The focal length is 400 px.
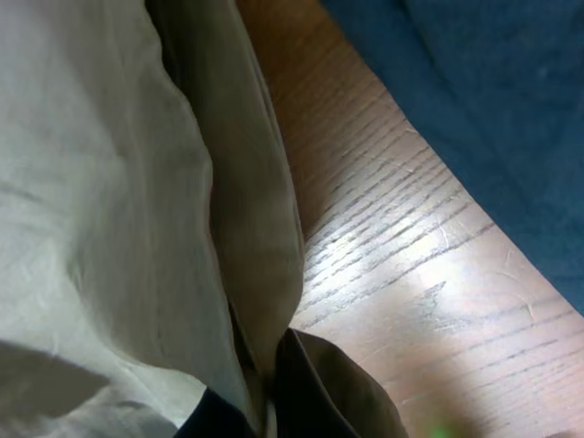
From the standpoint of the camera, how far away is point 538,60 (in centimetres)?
14.6

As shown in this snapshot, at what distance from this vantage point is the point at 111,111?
158 millimetres

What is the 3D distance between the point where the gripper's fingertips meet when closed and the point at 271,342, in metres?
0.01

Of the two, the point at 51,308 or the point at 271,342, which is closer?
the point at 271,342

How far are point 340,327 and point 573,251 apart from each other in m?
0.12

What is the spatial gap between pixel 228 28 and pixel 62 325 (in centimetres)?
18.9

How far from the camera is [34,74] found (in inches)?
6.08

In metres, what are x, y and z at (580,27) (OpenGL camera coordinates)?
(0.098, 0.065, -0.140)

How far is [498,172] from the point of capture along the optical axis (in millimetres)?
176

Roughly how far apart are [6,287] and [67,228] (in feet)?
0.20

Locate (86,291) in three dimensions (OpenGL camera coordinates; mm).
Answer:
(-110, -39, -204)

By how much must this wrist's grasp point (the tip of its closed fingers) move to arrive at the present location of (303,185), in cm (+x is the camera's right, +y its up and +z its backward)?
(1.2, 5.0, -8.7)

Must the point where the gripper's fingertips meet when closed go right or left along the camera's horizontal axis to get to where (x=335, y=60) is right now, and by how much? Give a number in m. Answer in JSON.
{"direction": "right", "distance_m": 0.024}

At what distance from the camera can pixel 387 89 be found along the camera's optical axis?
6.30 inches

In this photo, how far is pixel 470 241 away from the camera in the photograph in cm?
20.0

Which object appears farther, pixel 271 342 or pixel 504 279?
pixel 504 279

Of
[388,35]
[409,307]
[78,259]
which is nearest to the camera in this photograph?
[388,35]

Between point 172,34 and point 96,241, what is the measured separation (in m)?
0.10

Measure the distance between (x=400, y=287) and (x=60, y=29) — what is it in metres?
0.20

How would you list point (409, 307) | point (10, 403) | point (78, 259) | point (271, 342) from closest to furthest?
point (271, 342) < point (78, 259) < point (409, 307) < point (10, 403)

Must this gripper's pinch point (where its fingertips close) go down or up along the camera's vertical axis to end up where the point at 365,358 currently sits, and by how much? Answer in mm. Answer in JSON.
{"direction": "down", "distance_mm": 49}

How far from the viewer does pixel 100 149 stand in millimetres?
168

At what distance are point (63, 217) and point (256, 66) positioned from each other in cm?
12.1

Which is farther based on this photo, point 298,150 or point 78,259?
point 78,259

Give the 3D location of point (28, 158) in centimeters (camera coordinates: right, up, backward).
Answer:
(-12.3, 2.8, -17.4)

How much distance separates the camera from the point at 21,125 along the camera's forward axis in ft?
0.55

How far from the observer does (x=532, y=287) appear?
0.21 m
